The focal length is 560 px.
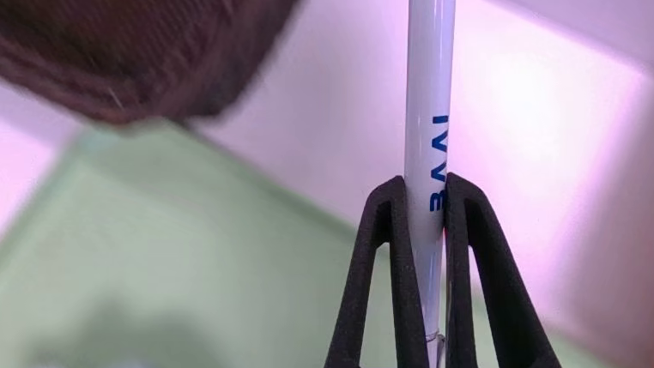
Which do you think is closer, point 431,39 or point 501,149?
point 431,39

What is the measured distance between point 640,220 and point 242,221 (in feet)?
0.710

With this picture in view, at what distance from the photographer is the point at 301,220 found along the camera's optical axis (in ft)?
0.995

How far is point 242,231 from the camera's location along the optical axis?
30.5 cm

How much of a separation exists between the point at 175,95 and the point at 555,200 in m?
0.203

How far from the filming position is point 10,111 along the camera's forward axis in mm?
345

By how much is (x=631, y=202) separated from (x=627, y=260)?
33 mm

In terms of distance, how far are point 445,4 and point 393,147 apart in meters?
0.219

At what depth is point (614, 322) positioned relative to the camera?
27.2 centimetres

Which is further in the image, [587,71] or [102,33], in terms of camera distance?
[102,33]

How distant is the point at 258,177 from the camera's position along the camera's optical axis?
1.029ft

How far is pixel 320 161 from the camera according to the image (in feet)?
1.046

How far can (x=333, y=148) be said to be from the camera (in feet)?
1.056

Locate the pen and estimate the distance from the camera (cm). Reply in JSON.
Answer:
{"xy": [432, 80], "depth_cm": 10.2}

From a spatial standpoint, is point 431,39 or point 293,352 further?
point 293,352

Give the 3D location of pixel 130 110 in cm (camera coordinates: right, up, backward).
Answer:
(-7.6, 2.8, -22.5)

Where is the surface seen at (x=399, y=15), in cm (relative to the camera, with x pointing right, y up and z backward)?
(4.5, 10.3, -34.7)

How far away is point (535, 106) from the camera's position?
318 mm
